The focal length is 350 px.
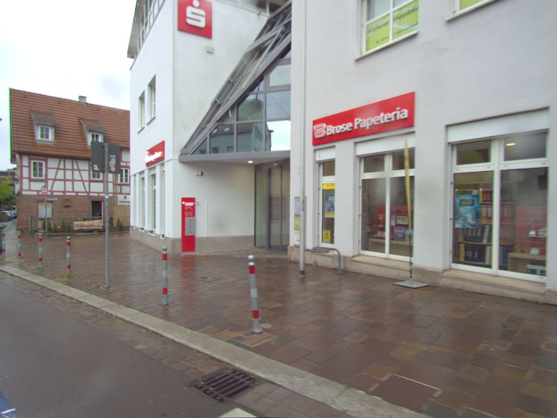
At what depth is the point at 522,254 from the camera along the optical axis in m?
6.14

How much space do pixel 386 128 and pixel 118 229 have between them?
1995cm

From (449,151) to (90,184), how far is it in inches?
1035

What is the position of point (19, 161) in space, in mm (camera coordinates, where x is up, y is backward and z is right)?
(3326, -23665, -18542)

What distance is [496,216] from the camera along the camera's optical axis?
21.4 feet

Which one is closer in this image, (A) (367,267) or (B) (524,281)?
(B) (524,281)

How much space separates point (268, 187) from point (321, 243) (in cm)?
447

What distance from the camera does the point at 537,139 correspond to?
8.26m

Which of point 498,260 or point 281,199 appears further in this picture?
point 281,199

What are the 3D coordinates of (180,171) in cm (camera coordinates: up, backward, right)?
(122, -1141, -326)

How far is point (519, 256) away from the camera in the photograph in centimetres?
626

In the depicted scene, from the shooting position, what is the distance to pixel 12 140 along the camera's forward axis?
27.9m

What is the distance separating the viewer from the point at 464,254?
6.96 meters

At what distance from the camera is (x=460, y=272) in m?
6.60

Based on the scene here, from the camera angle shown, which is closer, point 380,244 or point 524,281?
point 524,281

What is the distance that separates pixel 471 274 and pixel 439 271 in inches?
19.7

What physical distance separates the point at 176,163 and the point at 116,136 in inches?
826

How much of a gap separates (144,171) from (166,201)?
3530 mm

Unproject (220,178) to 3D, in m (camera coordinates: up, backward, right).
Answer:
(1.07, -12.21, -2.05)

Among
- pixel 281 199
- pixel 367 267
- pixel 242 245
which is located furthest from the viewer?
pixel 281 199

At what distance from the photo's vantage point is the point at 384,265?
7.61 meters

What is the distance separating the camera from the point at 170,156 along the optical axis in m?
11.5

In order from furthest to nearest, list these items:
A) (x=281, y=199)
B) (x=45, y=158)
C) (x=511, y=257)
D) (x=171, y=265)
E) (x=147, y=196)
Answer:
(x=45, y=158) → (x=147, y=196) → (x=281, y=199) → (x=171, y=265) → (x=511, y=257)
